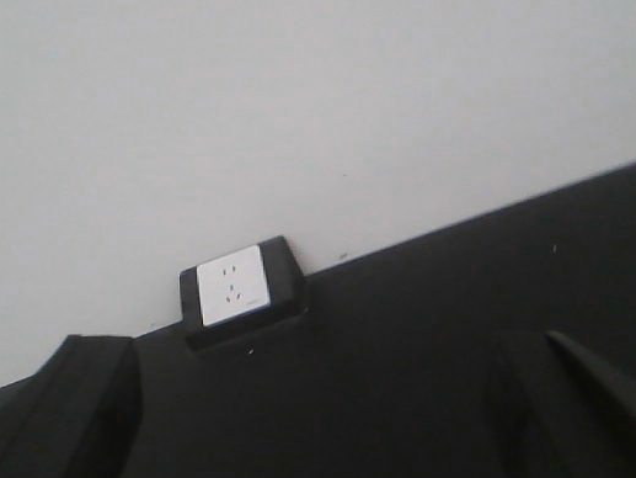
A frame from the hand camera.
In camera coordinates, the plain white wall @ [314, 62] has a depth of 66.0 cm.
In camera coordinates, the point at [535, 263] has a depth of 60.7 cm.
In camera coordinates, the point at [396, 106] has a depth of 68.0 cm.
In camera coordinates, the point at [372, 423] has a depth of 50.7 cm.
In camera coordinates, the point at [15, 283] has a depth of 77.9 cm.
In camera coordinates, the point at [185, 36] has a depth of 65.0 cm.
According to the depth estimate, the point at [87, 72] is 66.6 cm from the camera.
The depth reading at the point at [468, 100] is 67.7 cm.
